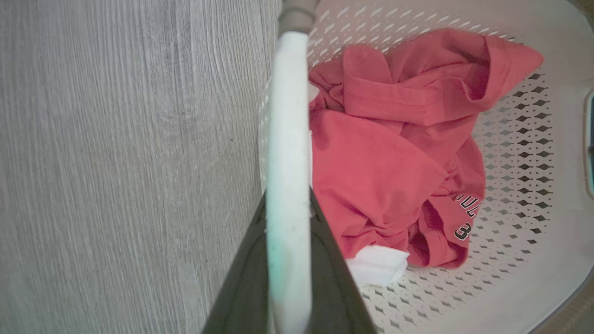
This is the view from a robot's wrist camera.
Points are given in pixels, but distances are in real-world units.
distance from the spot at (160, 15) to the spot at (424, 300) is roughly 13 inches
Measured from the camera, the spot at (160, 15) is 8 inches away.
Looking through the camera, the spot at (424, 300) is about 7 inches away.
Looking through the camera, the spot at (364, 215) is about 7 inches away.
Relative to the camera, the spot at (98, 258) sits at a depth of 7 inches.
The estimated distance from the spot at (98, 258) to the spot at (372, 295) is 9 inches.
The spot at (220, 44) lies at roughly 8 inches from the camera.
